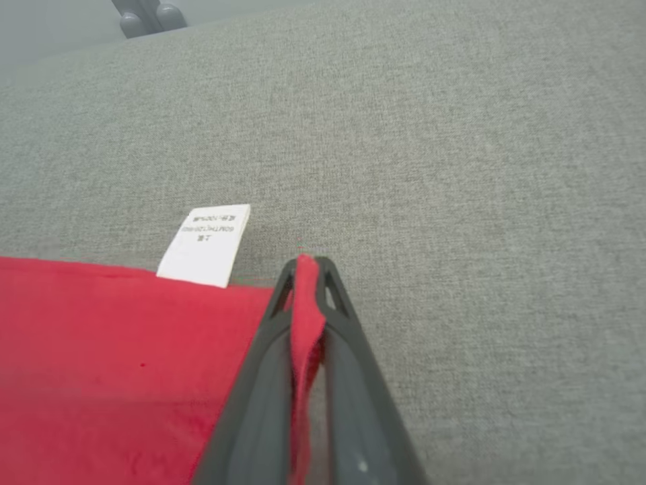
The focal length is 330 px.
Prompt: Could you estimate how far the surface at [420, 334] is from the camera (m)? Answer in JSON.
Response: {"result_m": 0.131}

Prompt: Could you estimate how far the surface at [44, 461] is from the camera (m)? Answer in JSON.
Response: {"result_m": 0.118}

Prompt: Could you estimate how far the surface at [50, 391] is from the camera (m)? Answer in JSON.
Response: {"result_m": 0.128}

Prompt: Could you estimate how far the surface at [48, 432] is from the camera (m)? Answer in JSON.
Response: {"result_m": 0.122}

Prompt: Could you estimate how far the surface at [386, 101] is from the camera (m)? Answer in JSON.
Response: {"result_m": 0.184}

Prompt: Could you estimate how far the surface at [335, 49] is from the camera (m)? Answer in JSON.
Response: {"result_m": 0.209}

